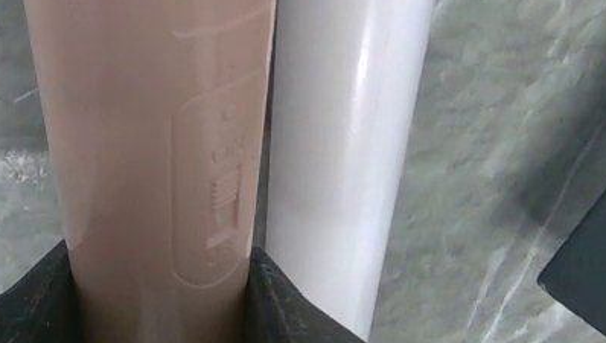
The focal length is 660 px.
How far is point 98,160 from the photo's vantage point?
84 millimetres

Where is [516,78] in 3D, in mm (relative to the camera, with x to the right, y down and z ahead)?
(61, -27, 204)

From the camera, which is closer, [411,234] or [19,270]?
[19,270]

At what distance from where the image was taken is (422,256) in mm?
226

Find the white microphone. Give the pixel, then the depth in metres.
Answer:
[352,38], 0.142 metres

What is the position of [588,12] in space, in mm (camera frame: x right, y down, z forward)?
(80, -45, 202)

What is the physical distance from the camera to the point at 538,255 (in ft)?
0.799

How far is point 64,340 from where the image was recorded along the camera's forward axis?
10.7cm

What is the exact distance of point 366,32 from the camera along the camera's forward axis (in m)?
0.141

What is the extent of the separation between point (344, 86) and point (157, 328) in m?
0.070

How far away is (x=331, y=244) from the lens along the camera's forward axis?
0.168 m

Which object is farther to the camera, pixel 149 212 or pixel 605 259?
pixel 605 259

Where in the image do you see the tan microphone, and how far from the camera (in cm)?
[148, 38], 7.3 cm

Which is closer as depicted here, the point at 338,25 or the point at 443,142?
the point at 338,25

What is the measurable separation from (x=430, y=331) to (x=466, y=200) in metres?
0.054

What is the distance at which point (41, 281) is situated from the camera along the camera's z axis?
0.359 feet

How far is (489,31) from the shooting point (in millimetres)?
193

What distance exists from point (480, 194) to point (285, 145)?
0.283 ft

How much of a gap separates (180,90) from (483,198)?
16.2 cm
